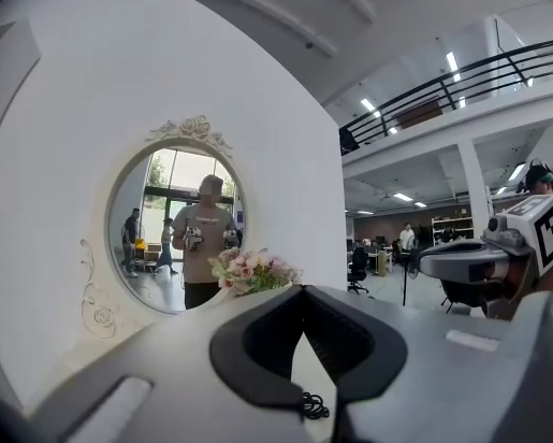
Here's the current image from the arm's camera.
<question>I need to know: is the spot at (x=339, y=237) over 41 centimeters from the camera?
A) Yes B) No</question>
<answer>A)</answer>
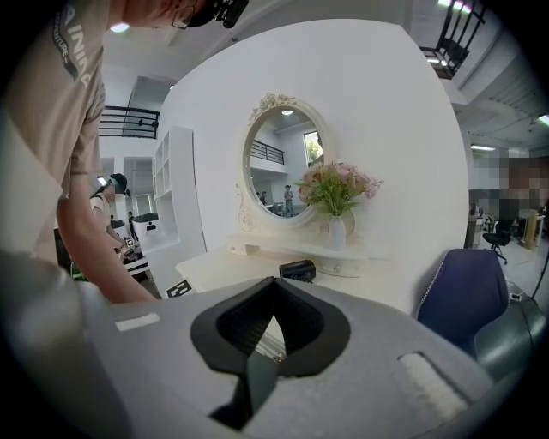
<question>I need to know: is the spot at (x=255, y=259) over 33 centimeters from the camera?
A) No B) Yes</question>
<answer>B)</answer>
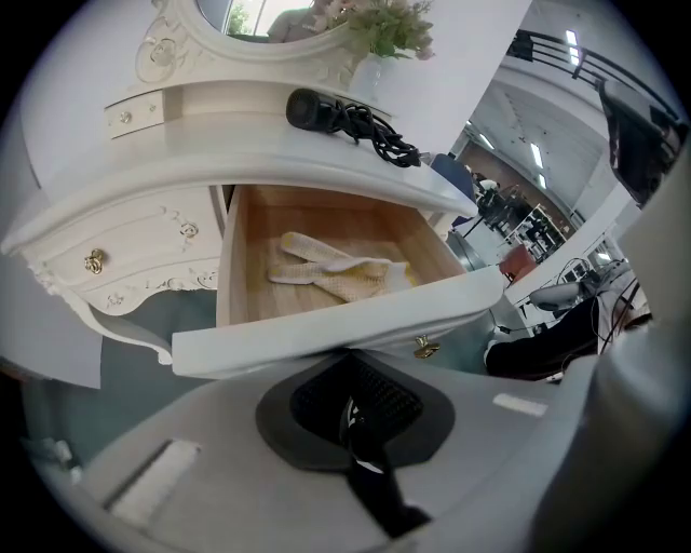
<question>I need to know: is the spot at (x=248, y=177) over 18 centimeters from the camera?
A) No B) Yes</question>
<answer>A)</answer>
